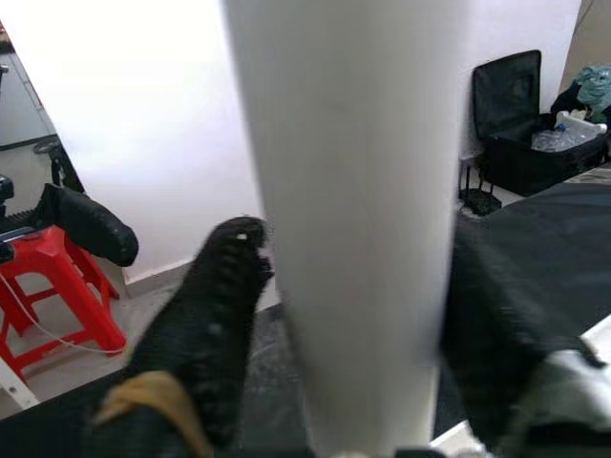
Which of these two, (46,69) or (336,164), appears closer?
(336,164)

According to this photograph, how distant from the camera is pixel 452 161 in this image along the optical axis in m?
0.06

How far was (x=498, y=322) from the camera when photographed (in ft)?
0.20

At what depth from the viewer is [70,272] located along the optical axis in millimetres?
992

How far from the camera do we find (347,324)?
0.07 meters

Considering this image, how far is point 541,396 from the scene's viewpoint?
6.2cm

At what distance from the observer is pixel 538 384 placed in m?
0.06

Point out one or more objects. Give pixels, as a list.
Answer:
- red stool [48,285]

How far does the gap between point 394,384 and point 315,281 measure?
0.089 ft

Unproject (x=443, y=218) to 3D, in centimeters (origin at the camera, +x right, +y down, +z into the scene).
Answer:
(2.1, -0.1, 6.0)

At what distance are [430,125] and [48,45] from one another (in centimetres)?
114.0

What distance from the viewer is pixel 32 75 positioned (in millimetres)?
925

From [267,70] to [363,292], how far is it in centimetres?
3.8

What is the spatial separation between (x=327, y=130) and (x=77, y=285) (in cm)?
115.0

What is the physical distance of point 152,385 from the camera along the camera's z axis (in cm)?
6.5

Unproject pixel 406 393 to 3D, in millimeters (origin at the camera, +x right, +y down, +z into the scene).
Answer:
(19, 33, 75)

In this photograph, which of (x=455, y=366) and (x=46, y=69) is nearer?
(x=455, y=366)

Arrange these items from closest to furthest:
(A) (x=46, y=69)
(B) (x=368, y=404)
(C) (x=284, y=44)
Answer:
(C) (x=284, y=44), (B) (x=368, y=404), (A) (x=46, y=69)
